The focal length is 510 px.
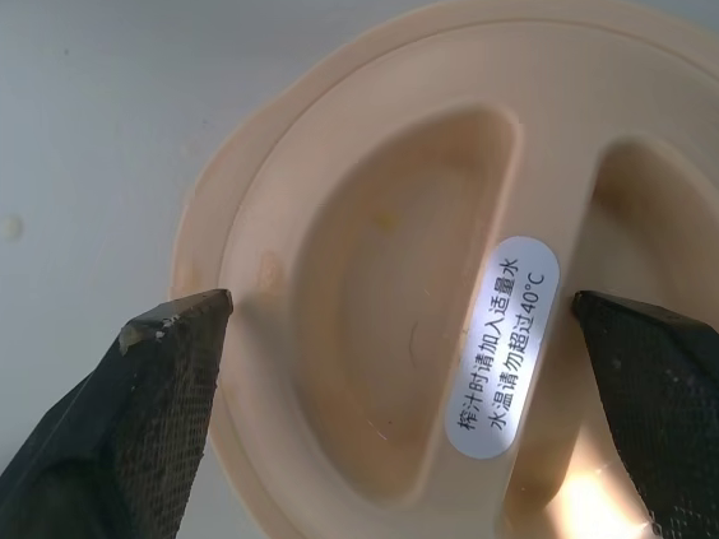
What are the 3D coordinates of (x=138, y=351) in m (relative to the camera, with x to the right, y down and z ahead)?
(-0.030, 0.011, 0.069)

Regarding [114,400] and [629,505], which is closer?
[114,400]

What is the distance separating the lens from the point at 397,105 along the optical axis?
9.8 centimetres

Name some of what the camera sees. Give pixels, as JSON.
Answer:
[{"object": "lid", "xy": [458, 303]}]

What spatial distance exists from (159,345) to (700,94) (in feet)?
0.341

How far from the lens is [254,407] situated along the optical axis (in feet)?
0.342

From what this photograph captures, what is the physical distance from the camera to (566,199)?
92mm

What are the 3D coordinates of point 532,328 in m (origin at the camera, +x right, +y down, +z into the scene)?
(0.031, 0.010, 0.089)

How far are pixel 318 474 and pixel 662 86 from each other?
0.100 metres

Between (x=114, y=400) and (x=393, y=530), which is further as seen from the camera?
(x=393, y=530)

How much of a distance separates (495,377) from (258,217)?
2.22 inches

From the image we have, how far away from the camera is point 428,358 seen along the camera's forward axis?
0.108m

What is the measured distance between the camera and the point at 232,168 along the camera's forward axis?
0.359 ft

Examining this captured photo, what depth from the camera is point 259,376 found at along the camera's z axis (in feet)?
0.340

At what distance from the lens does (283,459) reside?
0.102 metres

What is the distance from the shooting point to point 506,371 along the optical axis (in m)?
0.090
